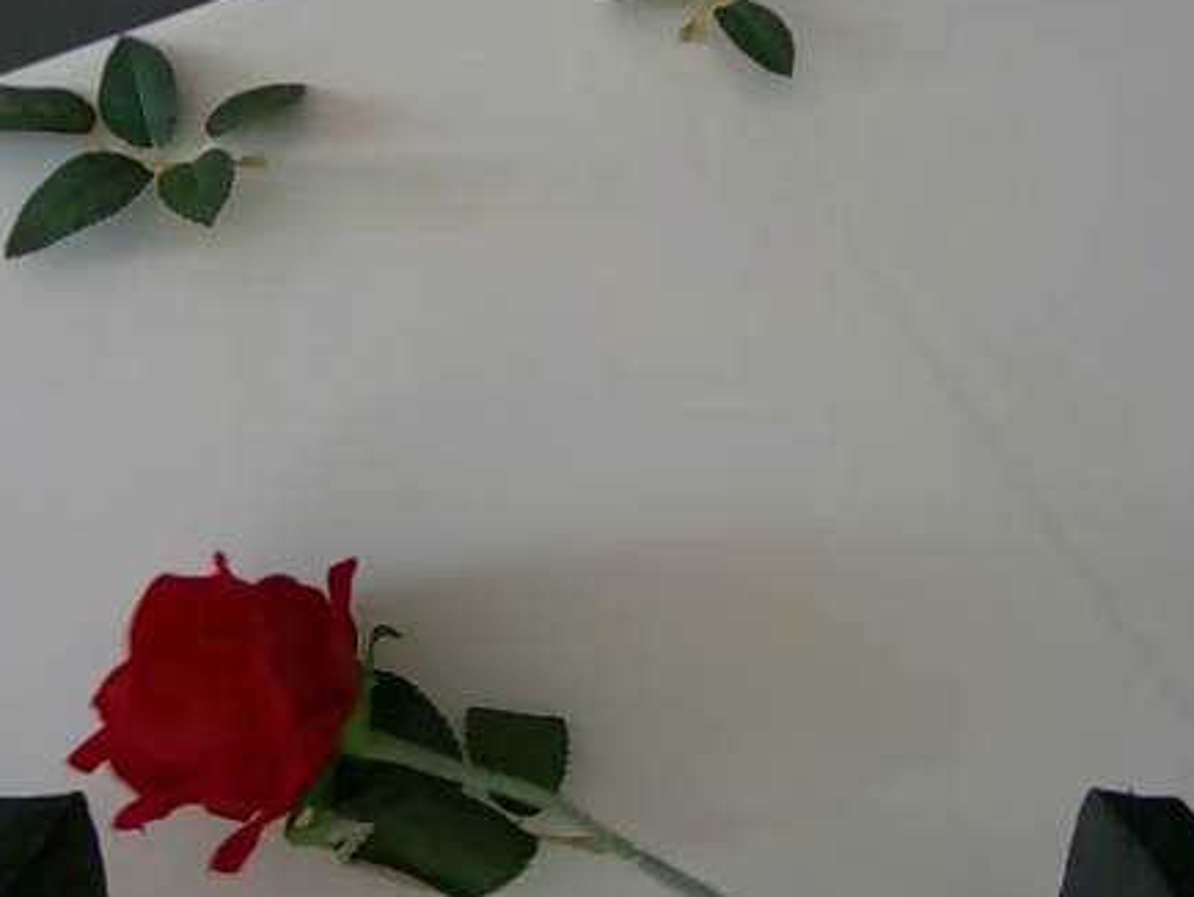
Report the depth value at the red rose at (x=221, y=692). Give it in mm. about 284 mm
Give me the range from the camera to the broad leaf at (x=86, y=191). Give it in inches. about 15.5 in
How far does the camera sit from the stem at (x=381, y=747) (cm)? about 31.6 cm
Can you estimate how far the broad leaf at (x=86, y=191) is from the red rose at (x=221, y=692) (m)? about 0.200 m
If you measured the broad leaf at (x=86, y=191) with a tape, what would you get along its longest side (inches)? about 1.9 in
